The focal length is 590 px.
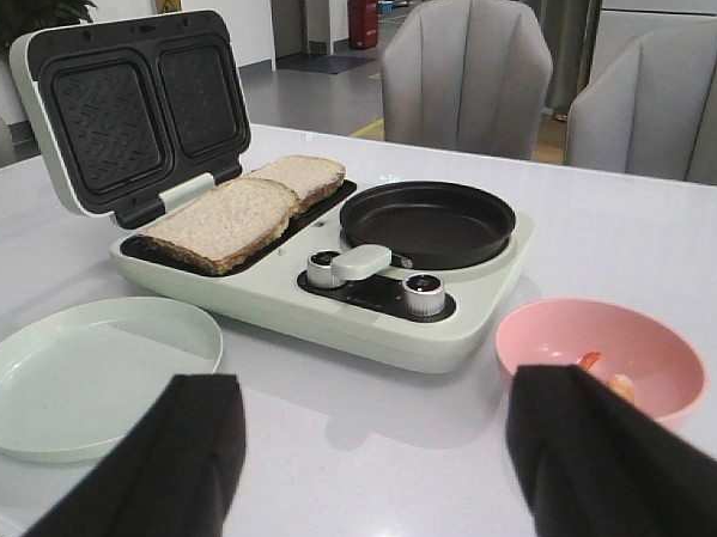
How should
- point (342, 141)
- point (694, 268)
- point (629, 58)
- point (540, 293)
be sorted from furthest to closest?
1. point (629, 58)
2. point (342, 141)
3. point (694, 268)
4. point (540, 293)

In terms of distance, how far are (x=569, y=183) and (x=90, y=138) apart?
1.998 feet

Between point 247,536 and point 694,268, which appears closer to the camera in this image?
point 247,536

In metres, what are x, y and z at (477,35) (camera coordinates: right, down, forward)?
(0.350, -0.689, 1.727)

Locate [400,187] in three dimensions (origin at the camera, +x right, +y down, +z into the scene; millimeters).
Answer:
(44, -86, 616)

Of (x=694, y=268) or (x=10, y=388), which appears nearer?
(x=10, y=388)

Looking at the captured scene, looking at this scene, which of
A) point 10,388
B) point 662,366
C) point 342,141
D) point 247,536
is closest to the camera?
point 247,536

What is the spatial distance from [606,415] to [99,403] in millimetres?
430

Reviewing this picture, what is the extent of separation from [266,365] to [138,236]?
19.3 centimetres

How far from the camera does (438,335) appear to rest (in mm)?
417

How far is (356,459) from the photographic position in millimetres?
399

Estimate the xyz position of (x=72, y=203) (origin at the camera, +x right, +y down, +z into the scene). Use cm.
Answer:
(-25.9, -5.9, 53.7)

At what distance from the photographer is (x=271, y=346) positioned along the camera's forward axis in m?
0.506

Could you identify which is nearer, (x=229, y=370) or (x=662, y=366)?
(x=662, y=366)

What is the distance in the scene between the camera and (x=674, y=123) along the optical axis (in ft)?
3.953

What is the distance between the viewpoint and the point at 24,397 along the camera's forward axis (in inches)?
17.88

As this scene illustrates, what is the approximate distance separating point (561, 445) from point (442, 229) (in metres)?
0.493

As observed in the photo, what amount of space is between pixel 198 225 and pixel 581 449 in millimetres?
499

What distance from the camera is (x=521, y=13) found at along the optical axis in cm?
167.0

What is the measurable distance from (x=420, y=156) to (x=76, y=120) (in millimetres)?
545

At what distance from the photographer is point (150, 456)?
0.089 meters

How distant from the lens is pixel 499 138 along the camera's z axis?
1.761 metres

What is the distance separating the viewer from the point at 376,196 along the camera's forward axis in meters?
0.603
